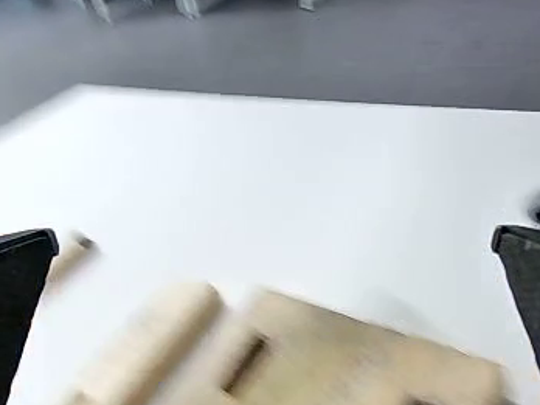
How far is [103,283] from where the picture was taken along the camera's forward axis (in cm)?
35.4

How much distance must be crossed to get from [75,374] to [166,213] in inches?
6.22

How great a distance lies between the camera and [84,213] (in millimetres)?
447

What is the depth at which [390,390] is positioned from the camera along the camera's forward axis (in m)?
0.207

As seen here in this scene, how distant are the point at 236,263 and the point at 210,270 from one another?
0.065ft

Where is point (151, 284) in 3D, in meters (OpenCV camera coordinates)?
(-0.086, 0.060, 0.341)

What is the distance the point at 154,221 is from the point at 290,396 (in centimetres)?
23.2

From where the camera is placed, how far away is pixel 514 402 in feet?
0.706

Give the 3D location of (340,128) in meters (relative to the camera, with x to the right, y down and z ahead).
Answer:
(0.070, -0.073, 0.465)

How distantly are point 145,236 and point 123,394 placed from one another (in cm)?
16.1

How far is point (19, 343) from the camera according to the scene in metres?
0.083

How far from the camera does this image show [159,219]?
40.8cm

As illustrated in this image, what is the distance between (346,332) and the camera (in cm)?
23.7

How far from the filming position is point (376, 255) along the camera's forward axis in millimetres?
315

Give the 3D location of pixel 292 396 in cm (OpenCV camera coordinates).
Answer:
(1.0, 9.0, 21.6)

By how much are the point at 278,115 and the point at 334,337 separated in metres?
0.327

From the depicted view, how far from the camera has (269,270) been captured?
1.070ft
